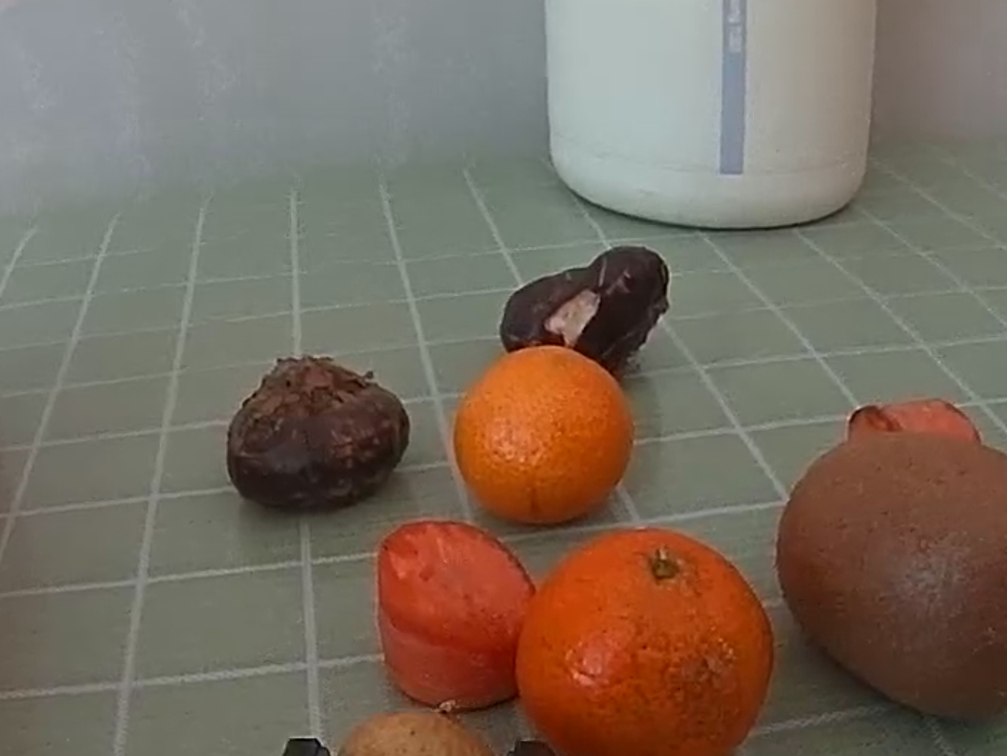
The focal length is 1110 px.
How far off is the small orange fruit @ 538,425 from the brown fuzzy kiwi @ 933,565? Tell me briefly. approx 8 centimeters
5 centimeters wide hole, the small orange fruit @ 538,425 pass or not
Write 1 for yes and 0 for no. 1
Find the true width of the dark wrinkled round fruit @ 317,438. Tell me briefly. Just about 4 centimeters.
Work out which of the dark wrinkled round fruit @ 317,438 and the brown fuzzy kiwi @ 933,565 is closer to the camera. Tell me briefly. The brown fuzzy kiwi.
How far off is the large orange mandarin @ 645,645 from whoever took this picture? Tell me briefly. Looks like 15 centimeters.
